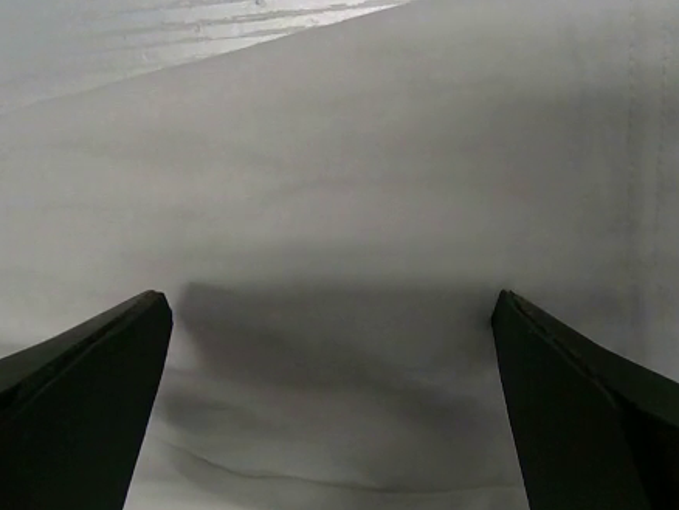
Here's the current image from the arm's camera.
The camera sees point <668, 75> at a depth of thirteen centimetres.
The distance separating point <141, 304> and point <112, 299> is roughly four centimetres.
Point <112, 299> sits seventeen centimetres from the camera.
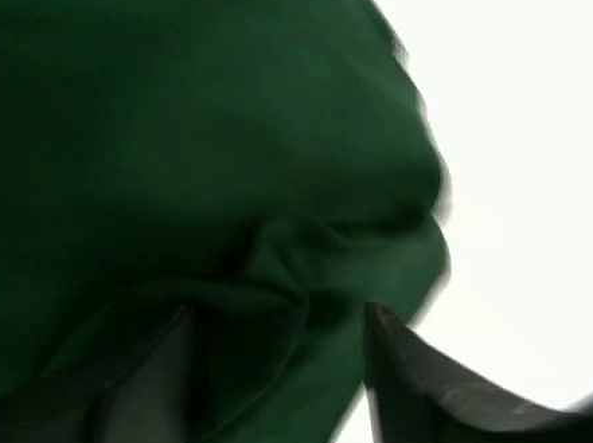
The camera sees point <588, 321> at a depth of thirty centimetres.
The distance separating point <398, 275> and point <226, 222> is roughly seven centimetres.
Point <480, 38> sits nineteen centimetres from the camera.
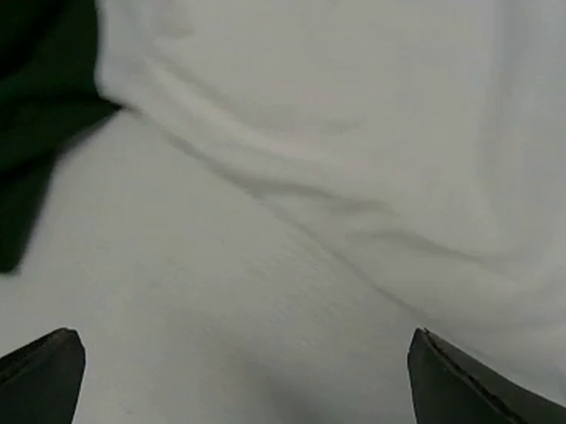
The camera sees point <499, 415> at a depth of nine centimetres.
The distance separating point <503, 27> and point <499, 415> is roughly nineteen centimetres.
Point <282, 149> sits twenty-seven centimetres from the camera.
